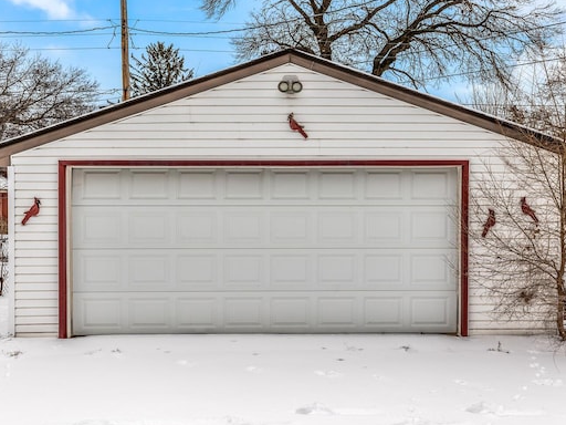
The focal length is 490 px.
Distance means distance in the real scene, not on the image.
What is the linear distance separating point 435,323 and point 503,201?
185cm

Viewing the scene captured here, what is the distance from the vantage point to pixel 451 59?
17.1 metres

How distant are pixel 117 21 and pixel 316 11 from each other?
8052 mm

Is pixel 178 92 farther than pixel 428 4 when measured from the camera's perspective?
No

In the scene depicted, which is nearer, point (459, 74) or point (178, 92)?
point (178, 92)

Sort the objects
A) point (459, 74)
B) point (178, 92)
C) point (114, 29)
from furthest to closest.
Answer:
point (459, 74)
point (114, 29)
point (178, 92)

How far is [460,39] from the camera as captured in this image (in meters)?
17.2

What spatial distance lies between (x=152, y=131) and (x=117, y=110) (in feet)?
1.60

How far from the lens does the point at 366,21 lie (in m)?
18.0

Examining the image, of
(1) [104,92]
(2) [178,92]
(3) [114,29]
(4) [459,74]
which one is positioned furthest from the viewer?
(1) [104,92]

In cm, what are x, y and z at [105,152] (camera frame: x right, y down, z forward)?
(-230, -78, 652)

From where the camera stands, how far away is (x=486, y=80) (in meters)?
16.4

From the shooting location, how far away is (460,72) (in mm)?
16812

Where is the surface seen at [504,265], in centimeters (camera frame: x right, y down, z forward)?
(279, 66, 612)

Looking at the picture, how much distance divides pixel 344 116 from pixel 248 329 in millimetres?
3116

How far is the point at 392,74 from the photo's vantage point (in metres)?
18.0

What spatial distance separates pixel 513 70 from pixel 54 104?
17726mm

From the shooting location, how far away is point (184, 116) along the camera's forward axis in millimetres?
6488

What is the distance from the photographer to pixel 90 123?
254 inches

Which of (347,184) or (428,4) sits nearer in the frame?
(347,184)

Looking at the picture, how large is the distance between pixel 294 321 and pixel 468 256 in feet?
8.07

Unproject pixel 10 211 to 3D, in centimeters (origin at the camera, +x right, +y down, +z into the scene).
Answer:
(-350, -1, 653)

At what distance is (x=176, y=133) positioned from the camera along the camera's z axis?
650 centimetres
